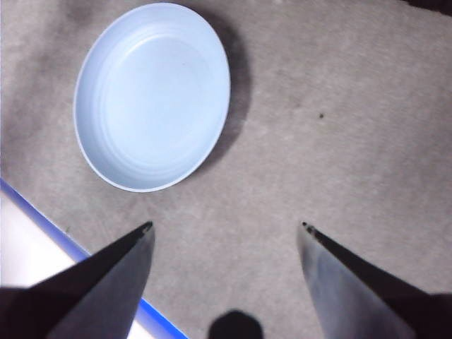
In the gripper's forward direction, the gap from the tips to the plate seen at column 151, row 98 measures 251 mm.
Aligning the claw with the plate seen at column 151, row 98 in the gripper's frame takes 90 mm left and 16 mm up.
